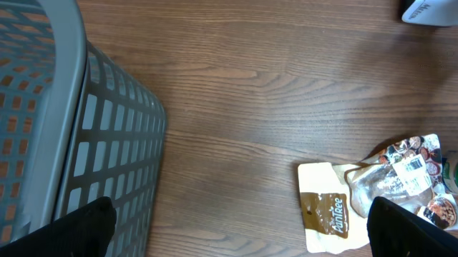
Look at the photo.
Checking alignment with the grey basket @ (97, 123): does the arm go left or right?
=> left
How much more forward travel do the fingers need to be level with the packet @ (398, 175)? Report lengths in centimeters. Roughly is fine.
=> 20 centimeters
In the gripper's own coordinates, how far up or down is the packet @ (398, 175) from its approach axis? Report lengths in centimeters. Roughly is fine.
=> 13 centimeters down
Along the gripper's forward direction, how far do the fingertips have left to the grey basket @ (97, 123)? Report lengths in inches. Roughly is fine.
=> 4 inches
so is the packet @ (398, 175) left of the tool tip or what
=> no
